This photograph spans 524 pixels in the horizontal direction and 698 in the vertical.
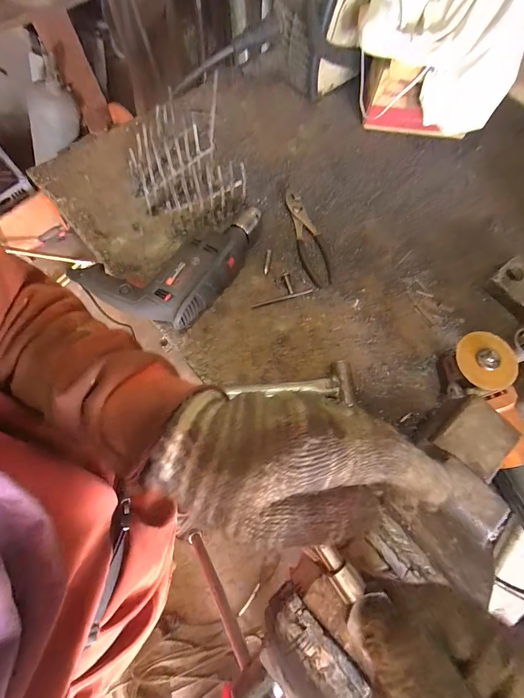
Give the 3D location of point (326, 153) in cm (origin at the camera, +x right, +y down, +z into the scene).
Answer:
(12.9, -38.8, 63.7)

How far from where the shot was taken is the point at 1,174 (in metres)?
1.27

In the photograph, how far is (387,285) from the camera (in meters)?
0.56

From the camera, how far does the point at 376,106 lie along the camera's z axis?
603mm

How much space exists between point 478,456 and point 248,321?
0.35 m

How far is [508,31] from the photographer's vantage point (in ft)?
1.55

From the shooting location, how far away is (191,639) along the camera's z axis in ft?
3.48

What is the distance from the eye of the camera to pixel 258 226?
0.58 m

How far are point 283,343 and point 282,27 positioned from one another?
55.5 cm

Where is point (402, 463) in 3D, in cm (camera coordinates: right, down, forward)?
(7.6, 6.2, 17.4)

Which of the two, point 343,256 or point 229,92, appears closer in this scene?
point 343,256

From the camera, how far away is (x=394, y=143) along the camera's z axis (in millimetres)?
637

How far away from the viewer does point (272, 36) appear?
57.7 centimetres

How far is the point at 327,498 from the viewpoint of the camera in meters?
0.17

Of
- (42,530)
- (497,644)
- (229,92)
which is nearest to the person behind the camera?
(497,644)

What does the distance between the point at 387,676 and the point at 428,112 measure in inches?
28.01

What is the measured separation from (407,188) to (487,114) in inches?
5.87

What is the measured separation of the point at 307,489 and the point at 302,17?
72.6 centimetres

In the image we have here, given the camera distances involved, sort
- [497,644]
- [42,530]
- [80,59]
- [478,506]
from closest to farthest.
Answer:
1. [497,644]
2. [42,530]
3. [478,506]
4. [80,59]

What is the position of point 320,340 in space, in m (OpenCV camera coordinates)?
(0.096, -0.014, 0.529)

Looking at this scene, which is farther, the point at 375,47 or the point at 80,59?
the point at 80,59

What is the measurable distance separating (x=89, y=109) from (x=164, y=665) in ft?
6.37

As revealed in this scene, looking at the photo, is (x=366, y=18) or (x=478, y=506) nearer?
(x=478, y=506)
